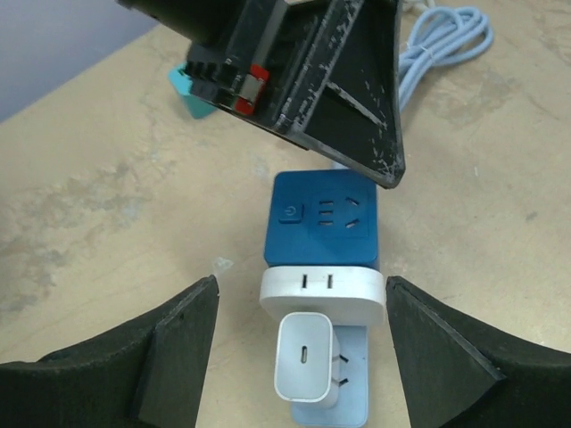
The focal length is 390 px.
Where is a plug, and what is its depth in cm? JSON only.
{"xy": [306, 374], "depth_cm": 18.3}
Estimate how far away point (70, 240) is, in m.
0.336
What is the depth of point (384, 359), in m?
0.247
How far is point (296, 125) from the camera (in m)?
0.139
